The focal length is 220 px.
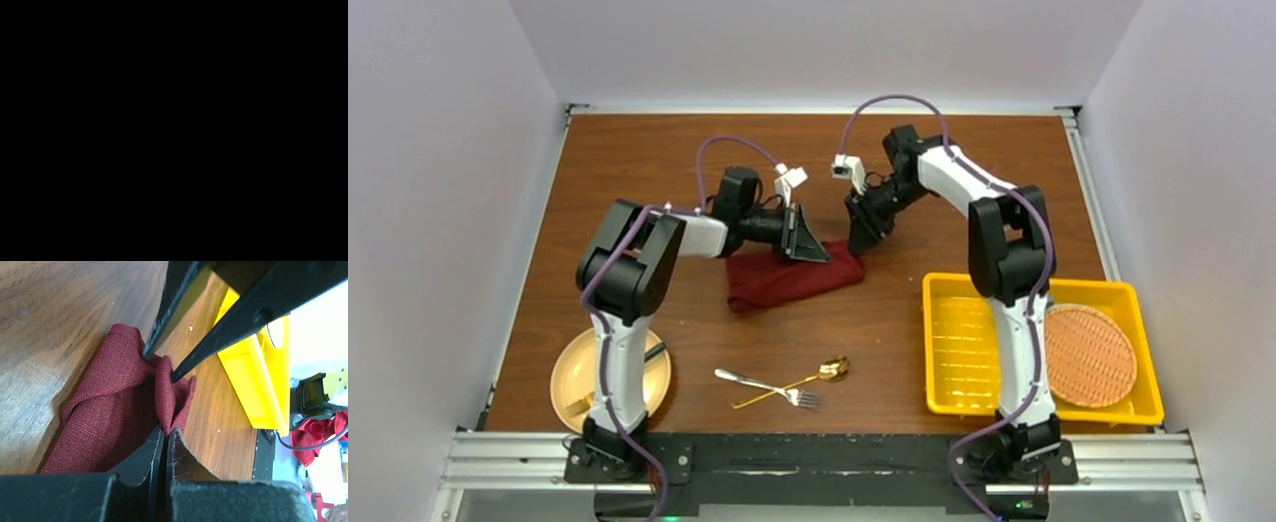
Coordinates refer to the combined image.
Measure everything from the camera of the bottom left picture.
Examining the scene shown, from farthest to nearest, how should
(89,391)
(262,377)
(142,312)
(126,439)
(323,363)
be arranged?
1. (323,363)
2. (262,377)
3. (142,312)
4. (126,439)
5. (89,391)

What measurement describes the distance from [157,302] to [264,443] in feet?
1.285

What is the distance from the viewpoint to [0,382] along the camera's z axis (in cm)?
11.0

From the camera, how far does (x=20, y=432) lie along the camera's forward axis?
0.375 feet

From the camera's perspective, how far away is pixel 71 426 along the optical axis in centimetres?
12.5

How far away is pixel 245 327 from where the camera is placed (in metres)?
0.112

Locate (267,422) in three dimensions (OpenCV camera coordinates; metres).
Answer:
(0.164, 0.054, 0.382)

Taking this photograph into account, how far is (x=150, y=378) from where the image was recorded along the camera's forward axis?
176mm

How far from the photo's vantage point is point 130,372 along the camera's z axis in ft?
0.502

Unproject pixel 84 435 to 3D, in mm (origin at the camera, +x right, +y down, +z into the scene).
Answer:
(-51, 25, 129)

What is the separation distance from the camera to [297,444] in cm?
75.6

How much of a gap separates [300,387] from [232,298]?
0.273 metres

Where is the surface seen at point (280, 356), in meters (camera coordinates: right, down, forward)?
(0.247, -0.081, 0.512)

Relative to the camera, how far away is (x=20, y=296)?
121mm

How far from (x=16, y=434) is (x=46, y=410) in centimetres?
1.9

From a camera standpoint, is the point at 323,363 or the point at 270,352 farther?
the point at 323,363

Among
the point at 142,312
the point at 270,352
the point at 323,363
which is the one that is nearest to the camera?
the point at 142,312

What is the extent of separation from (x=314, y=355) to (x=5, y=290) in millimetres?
822

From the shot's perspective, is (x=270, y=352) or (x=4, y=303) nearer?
(x=4, y=303)

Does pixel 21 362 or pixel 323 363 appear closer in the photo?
pixel 21 362

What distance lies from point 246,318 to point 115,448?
0.111 metres

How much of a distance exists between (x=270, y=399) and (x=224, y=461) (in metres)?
0.116

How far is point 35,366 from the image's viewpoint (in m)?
0.124
